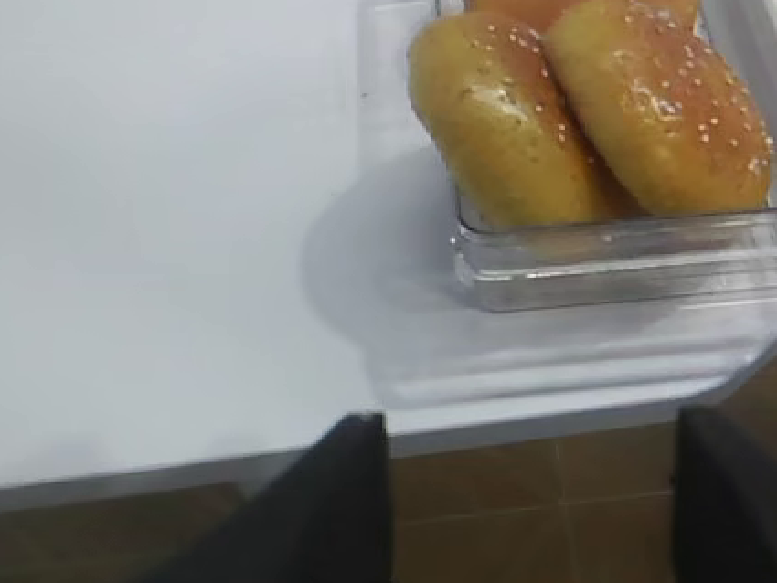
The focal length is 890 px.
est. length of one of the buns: 7.6 cm.
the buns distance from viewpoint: 25.6 cm.
